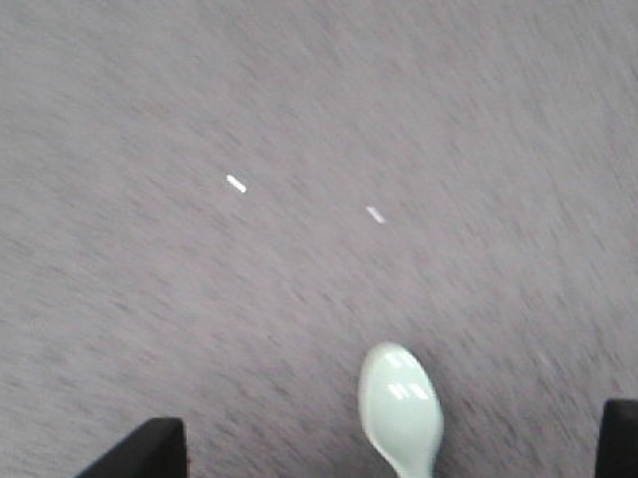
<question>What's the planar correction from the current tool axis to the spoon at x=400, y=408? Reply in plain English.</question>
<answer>Shift 0.8 centimetres to the right and 9.5 centimetres down.</answer>
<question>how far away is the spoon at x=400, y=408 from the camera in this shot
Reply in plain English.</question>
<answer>It's roughly 31.1 centimetres from the lens.</answer>
